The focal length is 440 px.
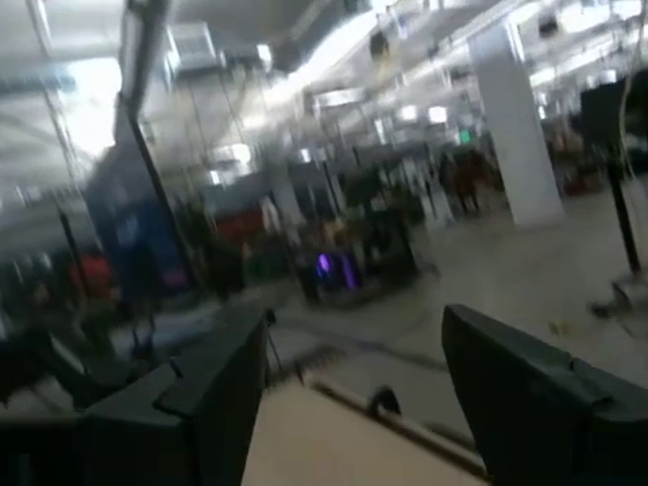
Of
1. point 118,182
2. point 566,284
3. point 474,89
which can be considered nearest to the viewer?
point 118,182

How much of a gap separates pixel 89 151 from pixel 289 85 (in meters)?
2.098

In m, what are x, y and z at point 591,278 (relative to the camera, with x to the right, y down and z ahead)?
(2.009, 0.269, 3.327)

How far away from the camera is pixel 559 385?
0.215ft

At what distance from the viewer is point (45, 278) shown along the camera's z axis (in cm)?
388.3

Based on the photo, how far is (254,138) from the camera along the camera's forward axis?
4.621m

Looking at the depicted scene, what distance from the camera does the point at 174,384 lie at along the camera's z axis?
0.065 m

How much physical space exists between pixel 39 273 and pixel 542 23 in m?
5.355

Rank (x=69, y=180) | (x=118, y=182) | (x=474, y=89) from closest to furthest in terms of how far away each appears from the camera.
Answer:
(x=118, y=182)
(x=69, y=180)
(x=474, y=89)

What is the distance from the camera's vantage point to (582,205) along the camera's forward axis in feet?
17.371

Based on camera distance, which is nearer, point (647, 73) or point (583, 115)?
point (647, 73)

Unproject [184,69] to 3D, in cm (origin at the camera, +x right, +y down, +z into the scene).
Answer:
(-139.5, -172.6, 431.6)

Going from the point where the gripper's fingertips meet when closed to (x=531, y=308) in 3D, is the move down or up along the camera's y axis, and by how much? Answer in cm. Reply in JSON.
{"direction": "down", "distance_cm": 44.4}

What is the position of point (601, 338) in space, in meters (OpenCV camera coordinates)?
(1.590, 0.547, 2.541)

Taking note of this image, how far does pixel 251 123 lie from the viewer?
15.095 ft

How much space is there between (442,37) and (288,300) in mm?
3198

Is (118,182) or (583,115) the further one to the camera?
(583,115)

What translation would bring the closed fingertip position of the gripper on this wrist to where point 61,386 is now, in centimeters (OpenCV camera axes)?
(-47.1, 23.5, 64.3)

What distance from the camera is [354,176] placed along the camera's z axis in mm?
4869

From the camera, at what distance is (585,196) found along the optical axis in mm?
4953

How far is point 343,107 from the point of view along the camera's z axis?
4818mm

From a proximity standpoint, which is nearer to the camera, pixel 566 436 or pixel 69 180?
pixel 566 436

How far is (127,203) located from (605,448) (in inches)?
51.75

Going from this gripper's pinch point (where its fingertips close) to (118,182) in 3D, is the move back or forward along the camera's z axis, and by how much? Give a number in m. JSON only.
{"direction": "forward", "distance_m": 1.146}

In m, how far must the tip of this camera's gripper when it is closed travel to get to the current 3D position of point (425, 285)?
4.219

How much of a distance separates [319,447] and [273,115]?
4.527m

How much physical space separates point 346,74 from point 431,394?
360.0 cm
